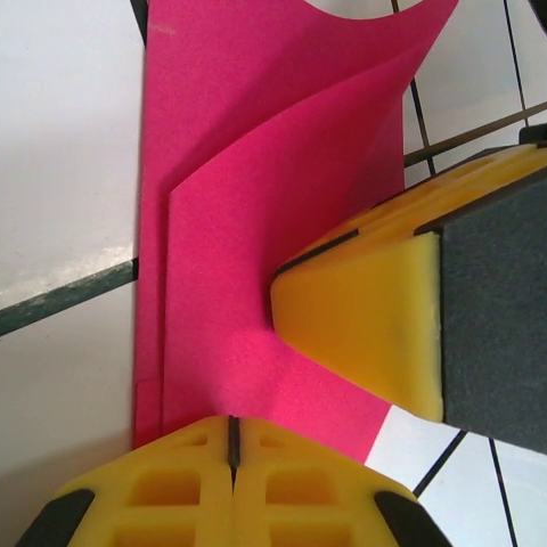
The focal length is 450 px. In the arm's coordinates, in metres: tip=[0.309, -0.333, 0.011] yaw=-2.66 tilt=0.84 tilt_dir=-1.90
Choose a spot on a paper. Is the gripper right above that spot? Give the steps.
Paper: at (272, 128)
Going straight down, the gripper lands at: (220, 435)
Gap right in the picture ≈ 0.013 m
Gap up in the picture ≈ 0.070 m
Picture right, in the arm's axes = (cos(yaw), sin(yaw)) = (cos(-2.66), sin(-2.66)) = (-0.886, -0.463)
Picture up, in the arm's axes = (-sin(yaw), cos(yaw)) = (0.463, -0.886)
Move = gap right × picture right + gap up × picture up = 0.013 × (-0.886, -0.463) + 0.070 × (0.463, -0.886) = (0.021, -0.068) m
New position = tip + move = (0.309, -0.333) + (0.021, -0.068) = (0.330, -0.401) m
Distance to move = √(0.021² + (-0.068)²) = 0.071 m
Lined up (within 0.02 m)? 0.071 ≥ 0.02, so no
